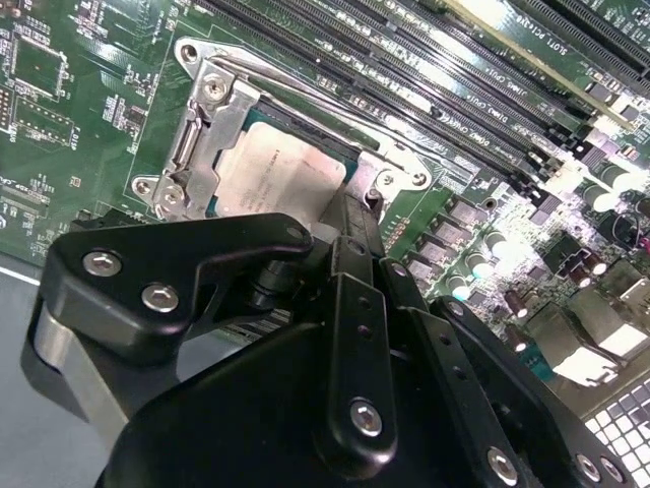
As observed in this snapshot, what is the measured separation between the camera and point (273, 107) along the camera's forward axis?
141 mm

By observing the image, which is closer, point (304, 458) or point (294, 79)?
point (304, 458)

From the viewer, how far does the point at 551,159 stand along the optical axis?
0.454ft

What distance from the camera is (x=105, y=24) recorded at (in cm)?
13.2

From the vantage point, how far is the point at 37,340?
0.075 metres

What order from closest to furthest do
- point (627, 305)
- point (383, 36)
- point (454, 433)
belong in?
1. point (454, 433)
2. point (383, 36)
3. point (627, 305)

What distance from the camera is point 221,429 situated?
0.060 metres

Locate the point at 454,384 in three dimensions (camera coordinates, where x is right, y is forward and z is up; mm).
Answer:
(27, 81, -29)

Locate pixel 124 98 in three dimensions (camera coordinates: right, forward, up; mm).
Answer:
(-72, 144, 52)

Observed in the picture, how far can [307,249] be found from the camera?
11.3 cm

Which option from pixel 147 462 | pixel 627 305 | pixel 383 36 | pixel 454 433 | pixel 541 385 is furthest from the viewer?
pixel 627 305

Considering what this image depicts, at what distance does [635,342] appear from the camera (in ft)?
0.537

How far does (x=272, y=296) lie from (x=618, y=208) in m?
0.147

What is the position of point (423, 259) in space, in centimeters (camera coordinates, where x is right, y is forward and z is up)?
(4.3, 17.3, -0.8)

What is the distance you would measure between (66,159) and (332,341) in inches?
5.45

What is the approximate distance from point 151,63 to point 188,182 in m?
0.043

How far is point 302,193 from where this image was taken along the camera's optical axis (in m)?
0.154

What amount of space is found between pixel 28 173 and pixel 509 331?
0.225m

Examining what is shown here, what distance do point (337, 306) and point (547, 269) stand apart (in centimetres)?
13.5

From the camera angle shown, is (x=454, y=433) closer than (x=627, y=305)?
Yes

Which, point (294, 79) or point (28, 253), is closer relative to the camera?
point (294, 79)

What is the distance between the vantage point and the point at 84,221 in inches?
6.37
